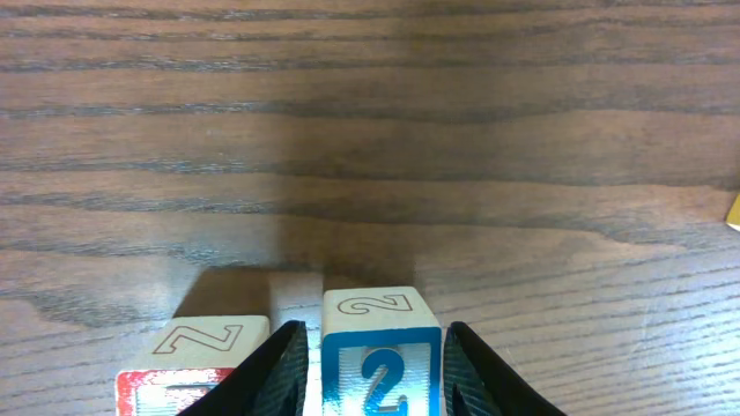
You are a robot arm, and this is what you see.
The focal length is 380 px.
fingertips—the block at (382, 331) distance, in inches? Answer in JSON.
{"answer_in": 0.3}
